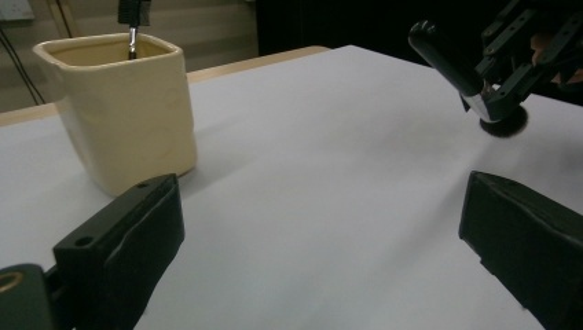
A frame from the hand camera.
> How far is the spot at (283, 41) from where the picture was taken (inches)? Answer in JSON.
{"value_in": 58.4}
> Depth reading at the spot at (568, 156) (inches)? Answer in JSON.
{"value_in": 13.4}
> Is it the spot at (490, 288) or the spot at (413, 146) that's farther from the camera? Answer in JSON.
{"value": "spot at (413, 146)"}
